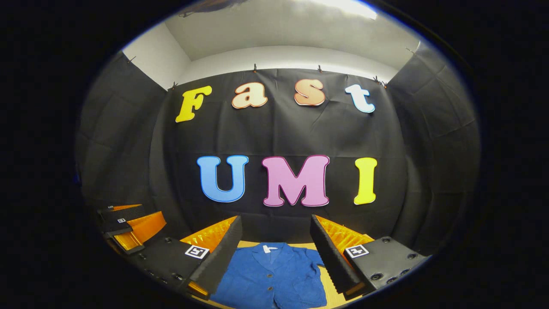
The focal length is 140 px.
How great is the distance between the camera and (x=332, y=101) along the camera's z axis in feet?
2.503

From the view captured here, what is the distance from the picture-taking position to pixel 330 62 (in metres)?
1.315

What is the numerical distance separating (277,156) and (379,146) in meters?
0.654

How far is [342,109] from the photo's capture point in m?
0.748

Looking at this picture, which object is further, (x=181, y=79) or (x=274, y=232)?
(x=181, y=79)

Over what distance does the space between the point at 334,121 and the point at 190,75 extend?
1.609 m

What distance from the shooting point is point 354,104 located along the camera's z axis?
750mm

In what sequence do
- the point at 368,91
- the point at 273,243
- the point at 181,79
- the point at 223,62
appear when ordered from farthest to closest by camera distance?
the point at 223,62 → the point at 181,79 → the point at 368,91 → the point at 273,243

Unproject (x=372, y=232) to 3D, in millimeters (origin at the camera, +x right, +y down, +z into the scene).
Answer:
(649, 568, 612)

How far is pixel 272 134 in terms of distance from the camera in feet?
2.480

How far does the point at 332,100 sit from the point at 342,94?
11.1 centimetres

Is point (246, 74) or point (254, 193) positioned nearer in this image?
point (254, 193)

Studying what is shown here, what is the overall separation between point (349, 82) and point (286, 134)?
733 mm

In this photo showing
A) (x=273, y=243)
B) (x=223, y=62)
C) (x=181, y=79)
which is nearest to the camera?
(x=273, y=243)

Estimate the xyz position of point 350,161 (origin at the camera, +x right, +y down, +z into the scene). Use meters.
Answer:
(0.420, 0.022, 0.690)

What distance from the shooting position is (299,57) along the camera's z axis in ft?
4.291

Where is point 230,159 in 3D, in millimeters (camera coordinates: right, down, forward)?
(-257, 14, 750)

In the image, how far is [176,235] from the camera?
620 millimetres

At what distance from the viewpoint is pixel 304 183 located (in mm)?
693

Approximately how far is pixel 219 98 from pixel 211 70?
831mm

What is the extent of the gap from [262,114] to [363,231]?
1058mm

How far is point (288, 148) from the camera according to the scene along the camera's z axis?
0.735 m

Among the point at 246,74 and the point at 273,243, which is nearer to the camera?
the point at 273,243
